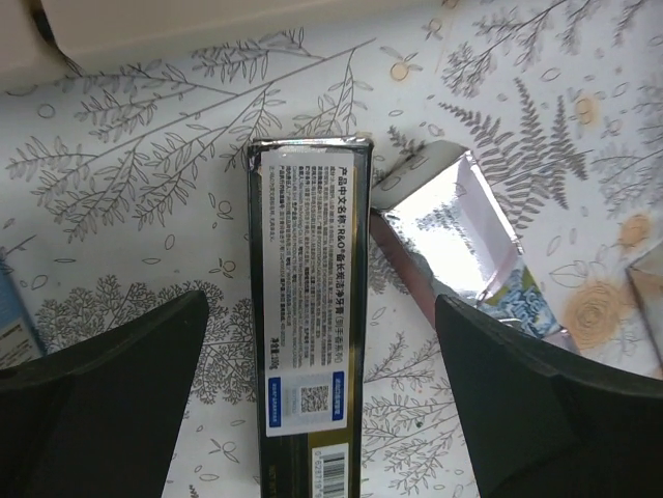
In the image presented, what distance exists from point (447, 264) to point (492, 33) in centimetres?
11.9

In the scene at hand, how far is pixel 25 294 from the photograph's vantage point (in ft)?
0.59

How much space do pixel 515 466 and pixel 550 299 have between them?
0.18 metres

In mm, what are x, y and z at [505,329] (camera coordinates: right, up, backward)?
(48, -20, -106)

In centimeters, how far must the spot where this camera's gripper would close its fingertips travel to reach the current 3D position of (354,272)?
2.6

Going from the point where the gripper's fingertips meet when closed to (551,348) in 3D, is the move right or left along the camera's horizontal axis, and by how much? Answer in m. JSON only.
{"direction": "right", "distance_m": 0.054}

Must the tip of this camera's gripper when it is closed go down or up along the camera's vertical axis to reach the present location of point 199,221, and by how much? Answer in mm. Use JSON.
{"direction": "up", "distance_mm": 33}

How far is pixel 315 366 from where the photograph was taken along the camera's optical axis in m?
0.17

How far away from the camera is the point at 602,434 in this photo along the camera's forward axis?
6.0 centimetres

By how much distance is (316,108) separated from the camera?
189mm

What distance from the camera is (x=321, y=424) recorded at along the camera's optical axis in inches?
7.06

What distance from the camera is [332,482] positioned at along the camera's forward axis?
187mm

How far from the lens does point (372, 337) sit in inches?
8.67

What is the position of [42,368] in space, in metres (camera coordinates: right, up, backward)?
(-0.054, -0.022, -0.077)

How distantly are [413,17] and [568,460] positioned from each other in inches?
7.42

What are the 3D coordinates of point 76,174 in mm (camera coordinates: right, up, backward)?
(-108, 34, -175)

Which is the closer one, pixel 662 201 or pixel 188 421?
pixel 188 421

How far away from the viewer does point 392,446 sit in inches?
9.39

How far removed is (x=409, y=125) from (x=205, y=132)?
0.319 feet

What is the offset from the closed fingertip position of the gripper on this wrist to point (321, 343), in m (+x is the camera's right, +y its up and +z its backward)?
(0.001, -0.020, -0.022)

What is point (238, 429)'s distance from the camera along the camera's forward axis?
21.6 cm

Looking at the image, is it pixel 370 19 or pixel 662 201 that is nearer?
pixel 370 19

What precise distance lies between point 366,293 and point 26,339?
15.0cm

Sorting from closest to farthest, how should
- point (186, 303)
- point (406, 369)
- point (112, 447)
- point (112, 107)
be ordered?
point (112, 447) < point (186, 303) < point (112, 107) < point (406, 369)

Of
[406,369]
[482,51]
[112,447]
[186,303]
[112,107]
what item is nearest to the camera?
[112,447]

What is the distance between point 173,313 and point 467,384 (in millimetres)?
87
